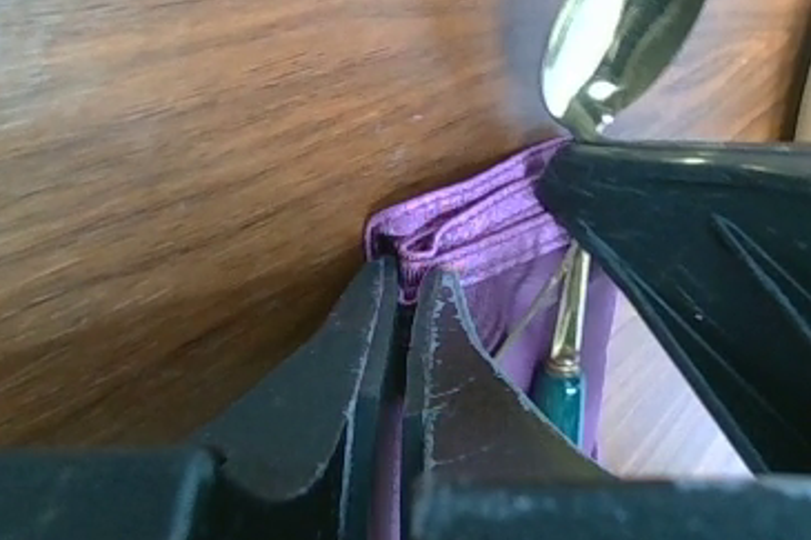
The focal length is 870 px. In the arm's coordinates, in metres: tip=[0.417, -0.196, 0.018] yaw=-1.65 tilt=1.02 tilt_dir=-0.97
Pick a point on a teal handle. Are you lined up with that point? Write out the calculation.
Teal handle: at (558, 394)
Going straight down, the gripper lands at: (374, 275)
Offset right in the image ≈ 0.041 m
Offset up in the image ≈ -0.038 m
Image right, in the arm's axes = (cos(yaw), sin(yaw)) = (cos(-1.65), sin(-1.65)) = (-0.079, -0.997)
Image up, in the arm's axes = (-sin(yaw), cos(yaw)) = (0.997, -0.079)
Move = offset right × image right + offset up × image up = 0.041 × (-0.079, -0.997) + (-0.038) × (0.997, -0.079) = (-0.041, -0.038) m
New position = tip + move = (0.417, -0.196) + (-0.041, -0.038) = (0.376, -0.234) m
Length of the move = √((-0.041)² + (-0.038)²) = 0.056 m
Lined up (within 0.02 m)? 0.056 ≥ 0.02, so no
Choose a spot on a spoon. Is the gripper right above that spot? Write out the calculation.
Spoon: at (632, 10)
Going straight down, the gripper lands at: (374, 275)
Offset right in the image ≈ 0.038 m
Offset up in the image ≈ 0.045 m
Image right, in the arm's axes = (cos(yaw), sin(yaw)) = (cos(-1.65), sin(-1.65)) = (-0.079, -0.997)
Image up, in the arm's axes = (-sin(yaw), cos(yaw)) = (0.997, -0.079)
Move = offset right × image right + offset up × image up = 0.038 × (-0.079, -0.997) + 0.045 × (0.997, -0.079) = (0.042, -0.041) m
New position = tip + move = (0.417, -0.196) + (0.042, -0.041) = (0.459, -0.237) m
Length of the move = √(0.042² + (-0.041)²) = 0.059 m
Lined up (within 0.02 m)? 0.059 ≥ 0.02, so no
